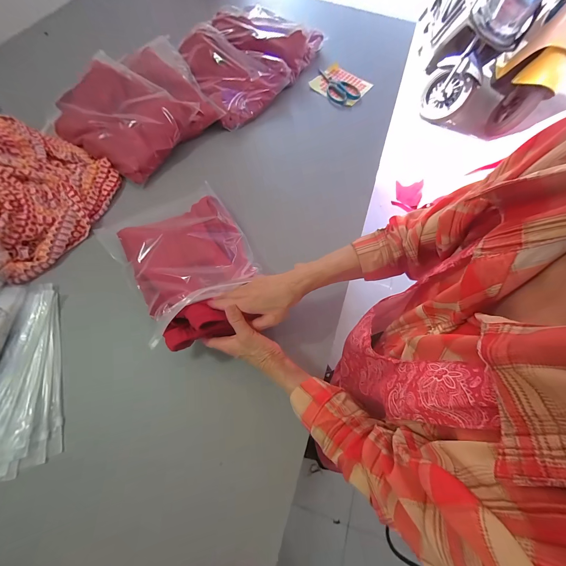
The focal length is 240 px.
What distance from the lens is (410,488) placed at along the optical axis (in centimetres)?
17.2

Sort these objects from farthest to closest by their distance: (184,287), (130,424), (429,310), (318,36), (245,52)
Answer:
(318,36) > (245,52) > (130,424) > (184,287) > (429,310)

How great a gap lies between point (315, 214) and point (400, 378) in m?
0.571

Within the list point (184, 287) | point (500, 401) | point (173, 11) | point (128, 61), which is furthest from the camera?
point (173, 11)

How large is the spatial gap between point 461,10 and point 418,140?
81.9cm

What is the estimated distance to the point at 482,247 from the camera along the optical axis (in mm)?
187

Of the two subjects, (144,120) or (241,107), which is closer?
(144,120)

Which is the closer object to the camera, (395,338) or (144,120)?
(395,338)

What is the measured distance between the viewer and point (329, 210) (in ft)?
2.355

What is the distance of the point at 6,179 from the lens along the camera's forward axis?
48.5 cm

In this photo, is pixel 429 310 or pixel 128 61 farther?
pixel 128 61

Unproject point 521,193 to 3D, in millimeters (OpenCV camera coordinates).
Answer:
(180, -67, 185)

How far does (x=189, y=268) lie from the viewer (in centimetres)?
41.2

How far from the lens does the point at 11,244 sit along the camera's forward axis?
0.451 meters

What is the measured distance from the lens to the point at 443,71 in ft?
6.009

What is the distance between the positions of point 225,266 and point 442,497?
38.1 centimetres

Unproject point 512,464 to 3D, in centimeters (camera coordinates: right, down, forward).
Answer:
(10.9, 8.6, 11.6)

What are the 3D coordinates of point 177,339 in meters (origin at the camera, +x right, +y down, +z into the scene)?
(-0.149, 0.080, 0.347)

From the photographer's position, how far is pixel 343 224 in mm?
744

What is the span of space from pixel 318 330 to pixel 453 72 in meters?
2.376

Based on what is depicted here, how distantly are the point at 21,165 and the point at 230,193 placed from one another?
1.385 feet

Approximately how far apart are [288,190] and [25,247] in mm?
577

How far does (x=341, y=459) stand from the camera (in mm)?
275
